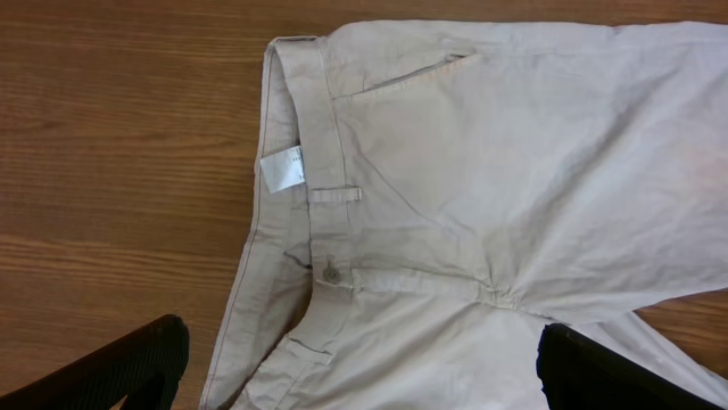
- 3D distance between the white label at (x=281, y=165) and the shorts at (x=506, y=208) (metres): 0.242
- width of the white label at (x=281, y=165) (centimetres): 4.1
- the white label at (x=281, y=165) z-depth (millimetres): 385
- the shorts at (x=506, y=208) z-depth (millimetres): 393
